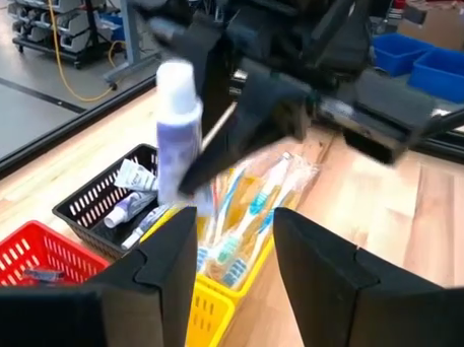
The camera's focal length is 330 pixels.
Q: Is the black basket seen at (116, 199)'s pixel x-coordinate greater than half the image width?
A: No
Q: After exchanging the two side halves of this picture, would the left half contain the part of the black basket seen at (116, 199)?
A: No
